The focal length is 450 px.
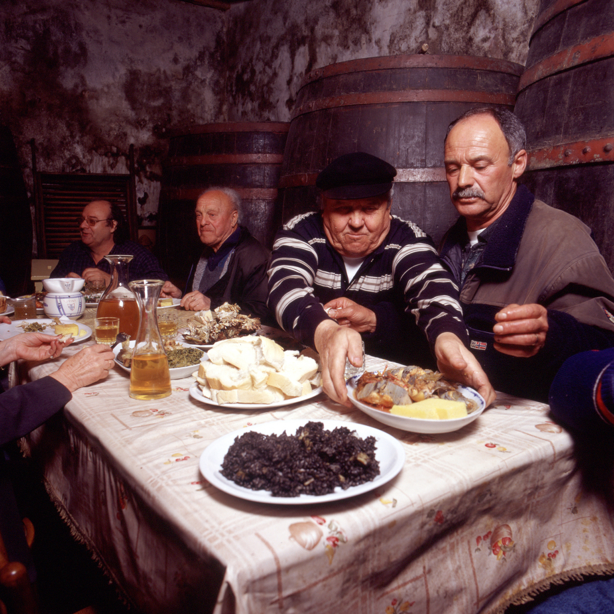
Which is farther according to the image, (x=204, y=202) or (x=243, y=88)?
(x=243, y=88)

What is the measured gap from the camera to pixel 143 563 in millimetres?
830

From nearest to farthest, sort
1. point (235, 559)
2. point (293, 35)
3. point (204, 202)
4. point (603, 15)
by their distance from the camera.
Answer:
point (235, 559) → point (603, 15) → point (204, 202) → point (293, 35)

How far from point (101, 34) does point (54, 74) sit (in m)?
0.73

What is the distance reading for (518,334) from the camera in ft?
3.92

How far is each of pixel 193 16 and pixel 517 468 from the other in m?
6.46

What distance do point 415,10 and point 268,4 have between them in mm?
2198

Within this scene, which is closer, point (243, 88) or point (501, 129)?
point (501, 129)

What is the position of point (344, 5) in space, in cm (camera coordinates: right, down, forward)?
(36, -286, 429)

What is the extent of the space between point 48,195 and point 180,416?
508 centimetres

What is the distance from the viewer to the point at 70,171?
17.2ft

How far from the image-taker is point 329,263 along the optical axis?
2.21 m

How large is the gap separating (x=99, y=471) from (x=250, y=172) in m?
3.19

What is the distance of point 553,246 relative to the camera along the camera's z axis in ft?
5.55

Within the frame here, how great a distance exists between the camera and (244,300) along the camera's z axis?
10.3 ft

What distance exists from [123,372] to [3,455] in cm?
45

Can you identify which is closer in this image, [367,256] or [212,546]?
[212,546]

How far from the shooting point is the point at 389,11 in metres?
3.92

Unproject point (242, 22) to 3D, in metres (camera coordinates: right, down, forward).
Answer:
(-0.80, -3.51, 5.58)

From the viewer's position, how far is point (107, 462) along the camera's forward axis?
95 cm

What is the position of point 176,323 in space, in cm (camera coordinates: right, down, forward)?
(-53, 7, 183)

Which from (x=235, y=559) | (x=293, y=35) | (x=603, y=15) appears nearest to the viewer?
(x=235, y=559)

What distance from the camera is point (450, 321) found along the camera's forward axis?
1.41 metres
